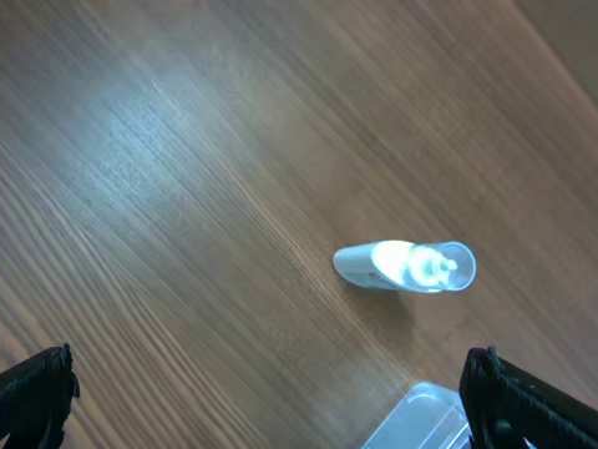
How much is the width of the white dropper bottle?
33 millimeters
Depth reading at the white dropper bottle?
282 millimeters
